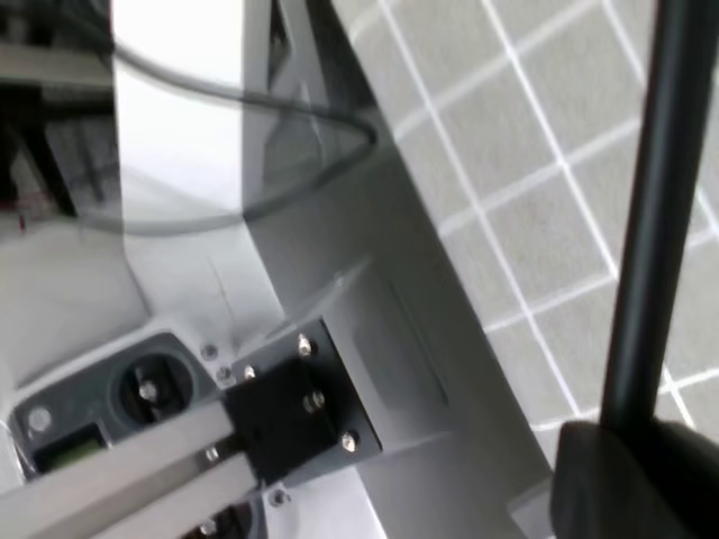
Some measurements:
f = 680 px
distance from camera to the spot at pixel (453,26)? 318mm
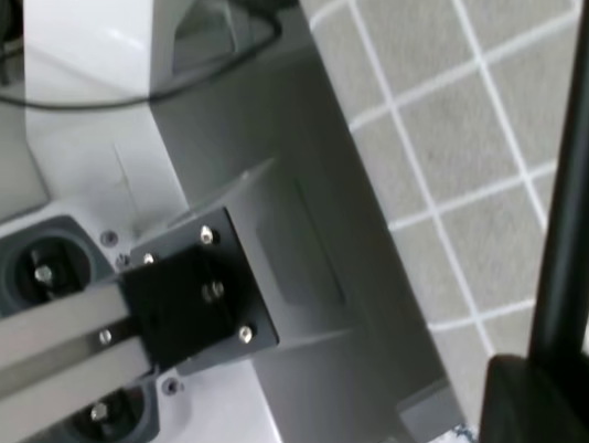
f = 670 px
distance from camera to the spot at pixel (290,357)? 382mm
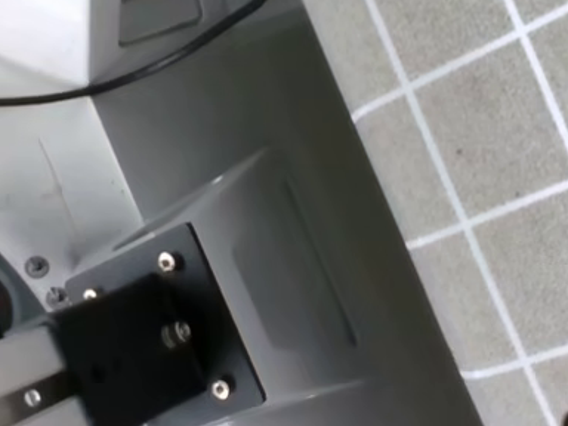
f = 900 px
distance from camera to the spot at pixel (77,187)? 400mm
